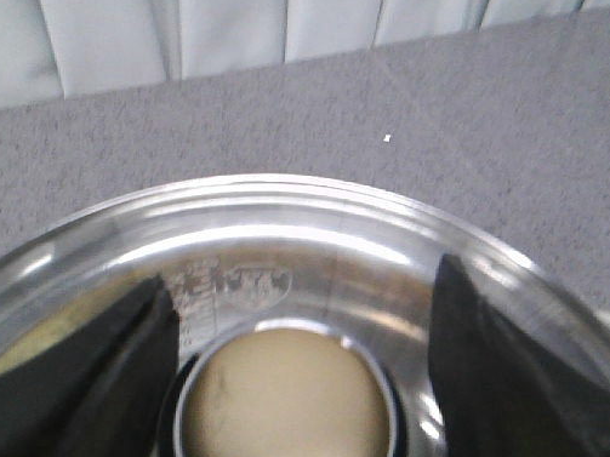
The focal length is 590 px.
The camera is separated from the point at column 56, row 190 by 40.9 centimetres.
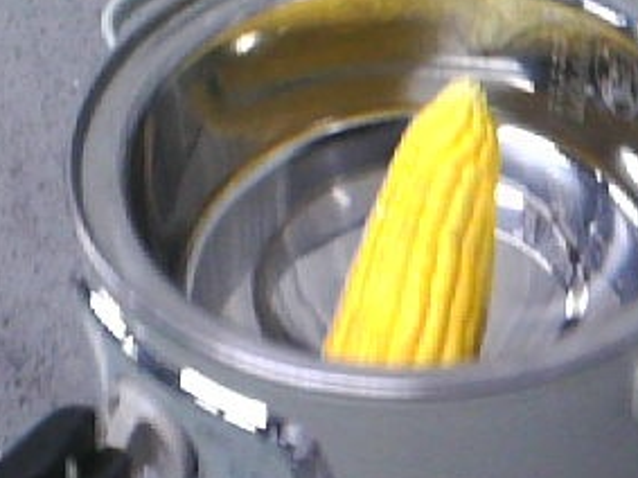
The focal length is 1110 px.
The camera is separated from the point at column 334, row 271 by 48.1 centimetres.
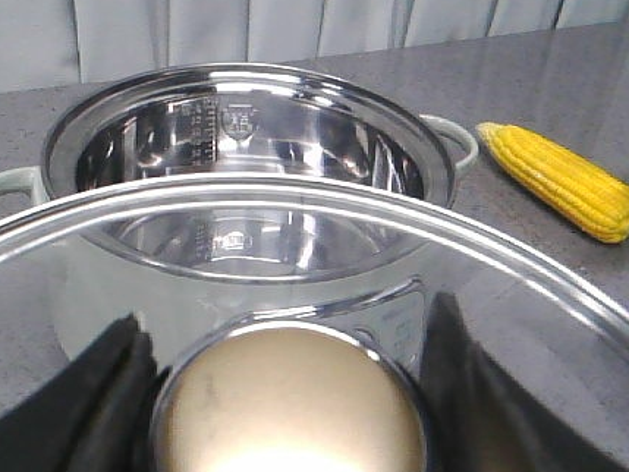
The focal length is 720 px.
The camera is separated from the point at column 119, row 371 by 9.9 centimetres.
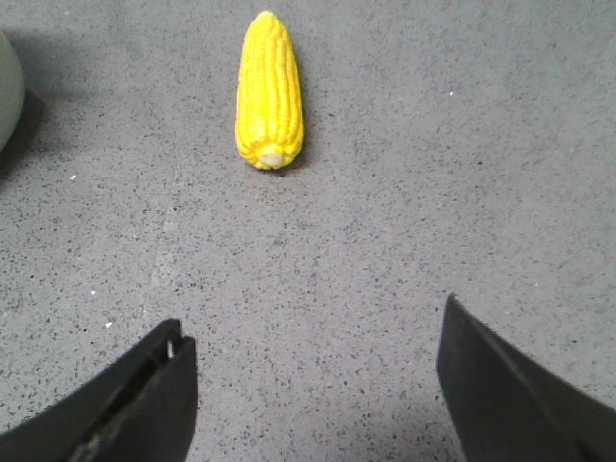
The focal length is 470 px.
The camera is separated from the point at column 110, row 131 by 40.2 centimetres.
